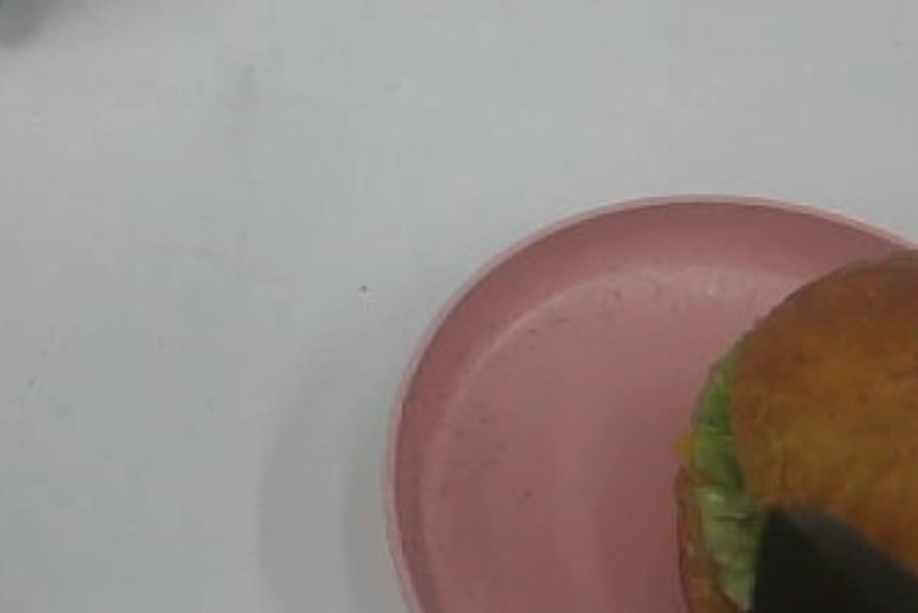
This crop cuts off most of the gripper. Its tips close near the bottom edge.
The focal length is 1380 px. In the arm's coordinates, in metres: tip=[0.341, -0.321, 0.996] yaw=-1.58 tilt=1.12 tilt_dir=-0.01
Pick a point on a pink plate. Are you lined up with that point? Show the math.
Pink plate: at (539, 508)
Going straight down, the gripper lands: below the picture
Gap right in the picture ~ 0.059 m
Gap up in the picture ~ 0.152 m
Picture right, in the arm's axes = (cos(yaw), sin(yaw)) = (cos(-1.58), sin(-1.58)) = (-0.009, -1.000)
Picture up, in the arm's axes = (-sin(yaw), cos(yaw)) = (1.000, -0.009)
Move = gap right * picture right + gap up * picture up = 0.059 * (-0.009, -1.000) + 0.152 * (1.000, -0.009) = (0.151, -0.060) m
New position = tip + move = (0.341, -0.321) + (0.151, -0.060) = (0.492, -0.381) m
Length of the move = sqrt(0.151**2 + (-0.060)**2) = 0.162 m
Lined up (within 0.02 m)? 0.162 >= 0.02, so no
